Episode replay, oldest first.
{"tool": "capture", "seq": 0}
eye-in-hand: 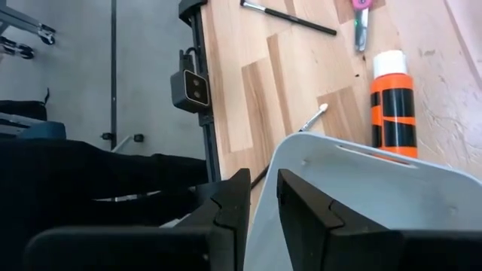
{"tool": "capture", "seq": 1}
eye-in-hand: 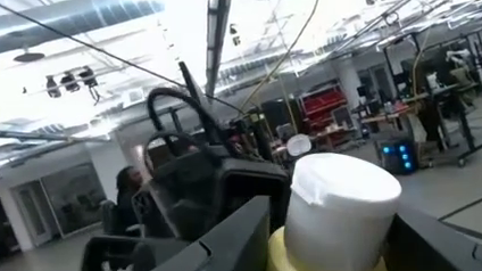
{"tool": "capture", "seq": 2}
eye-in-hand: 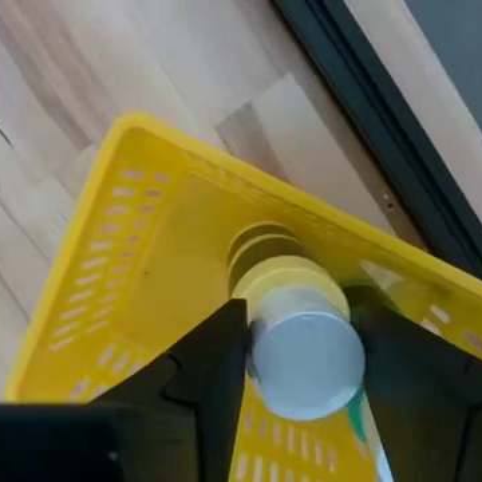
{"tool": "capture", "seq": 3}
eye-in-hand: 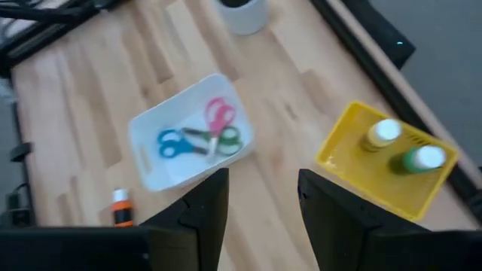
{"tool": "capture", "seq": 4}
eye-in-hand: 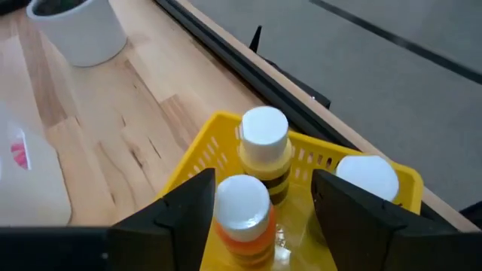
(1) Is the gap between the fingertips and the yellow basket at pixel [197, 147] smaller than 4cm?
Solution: No
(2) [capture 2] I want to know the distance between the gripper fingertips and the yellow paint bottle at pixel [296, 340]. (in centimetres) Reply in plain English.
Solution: Distance from the fingertips to the yellow paint bottle at pixel [296, 340]: 1.9cm.
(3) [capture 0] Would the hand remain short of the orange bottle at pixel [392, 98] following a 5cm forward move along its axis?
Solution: Yes
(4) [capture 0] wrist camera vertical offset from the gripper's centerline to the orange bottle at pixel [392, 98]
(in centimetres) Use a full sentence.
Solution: For the arm to point straight at the orange bottle at pixel [392, 98], its up/down shift in the gripper's own frame is 1.4cm up.
